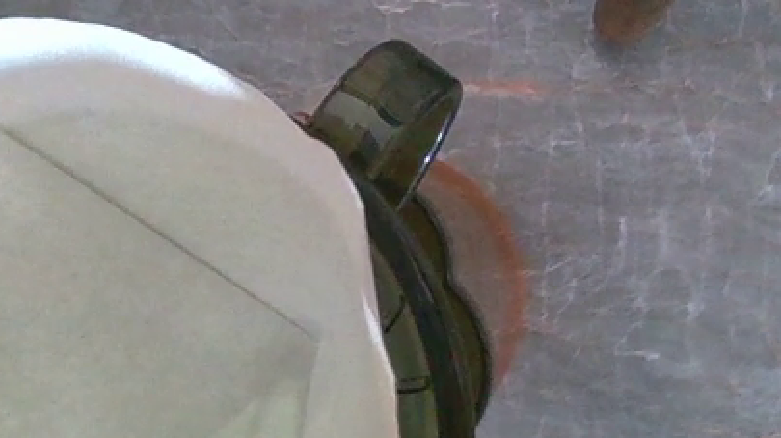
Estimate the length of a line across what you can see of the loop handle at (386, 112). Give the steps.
Physical size ≈ 2.0 cm
Opposite edges: (341, 76), (436, 152)
Size in pixels = √((436 − 341)² + (152 − 76)²) = 122 px
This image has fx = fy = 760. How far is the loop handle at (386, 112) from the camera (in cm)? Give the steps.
Distance = focal length × physical size ÷ size in pixels = 760 × 2.0 ÷ 122 = 12.5 cm
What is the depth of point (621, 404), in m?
0.26
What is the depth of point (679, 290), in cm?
25.3
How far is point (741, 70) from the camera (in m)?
0.25
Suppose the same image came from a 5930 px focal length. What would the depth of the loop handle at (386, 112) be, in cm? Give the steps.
Distance = focal length × physical size ÷ size in pixels = 5930 × 2.0 ÷ 122 = 97.2 cm
